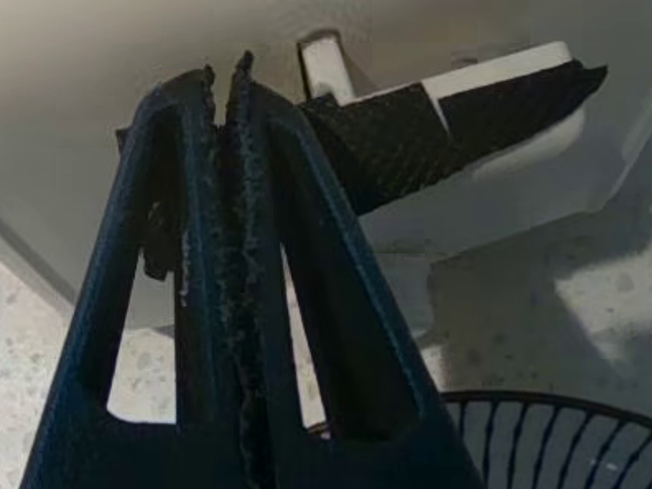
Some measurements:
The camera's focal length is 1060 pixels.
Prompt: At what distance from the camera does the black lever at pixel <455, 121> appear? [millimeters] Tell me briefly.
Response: I'd estimate 129 mm.

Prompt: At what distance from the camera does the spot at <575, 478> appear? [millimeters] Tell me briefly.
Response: I'd estimate 247 mm.

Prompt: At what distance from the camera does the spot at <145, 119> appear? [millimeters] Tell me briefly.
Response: I'd estimate 116 mm.

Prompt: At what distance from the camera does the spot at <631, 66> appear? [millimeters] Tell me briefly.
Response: I'd estimate 160 mm.

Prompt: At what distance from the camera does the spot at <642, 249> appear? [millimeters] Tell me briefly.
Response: I'd estimate 276 mm.

